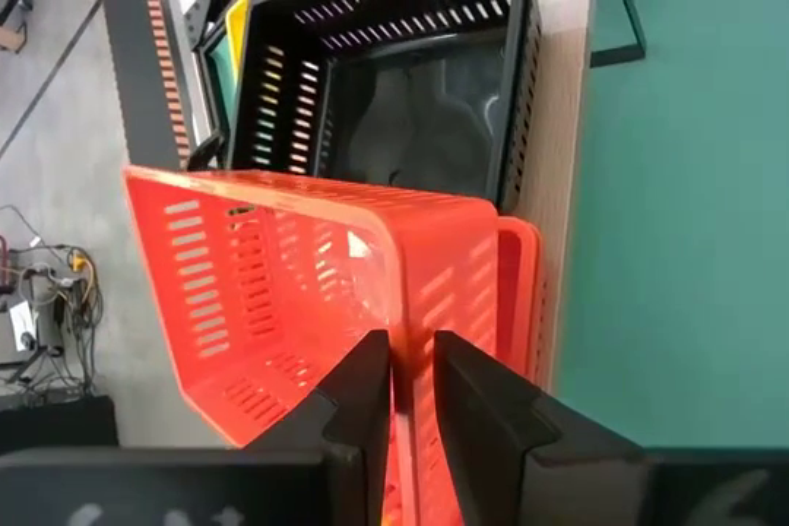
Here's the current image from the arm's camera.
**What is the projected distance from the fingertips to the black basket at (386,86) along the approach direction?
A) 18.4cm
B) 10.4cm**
A

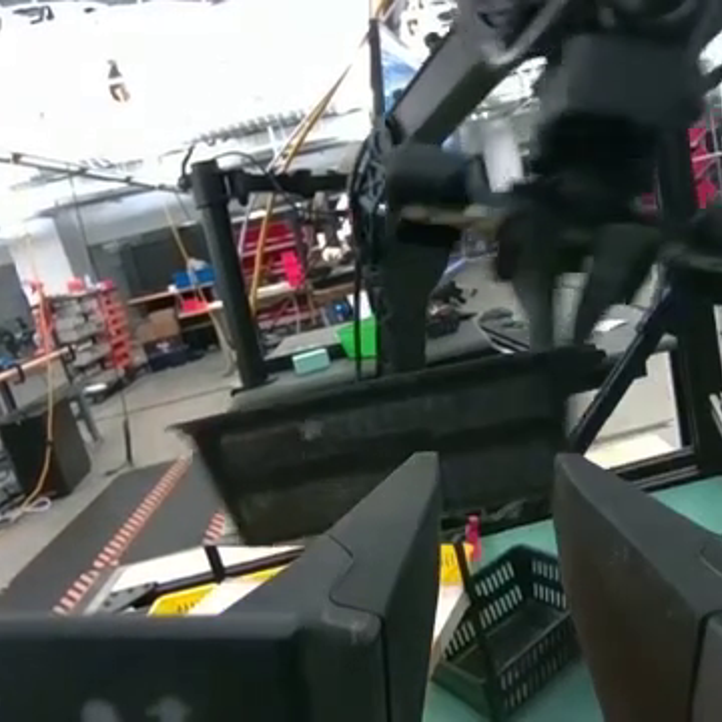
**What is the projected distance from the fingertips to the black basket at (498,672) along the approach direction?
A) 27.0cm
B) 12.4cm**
A

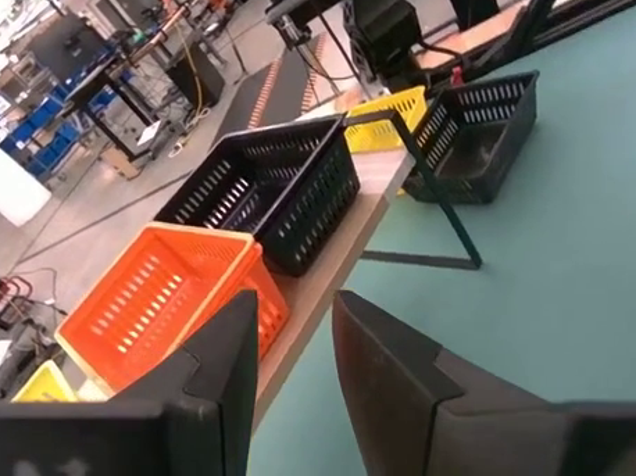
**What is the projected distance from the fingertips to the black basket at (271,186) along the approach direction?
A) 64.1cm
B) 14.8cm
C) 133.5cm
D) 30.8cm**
D

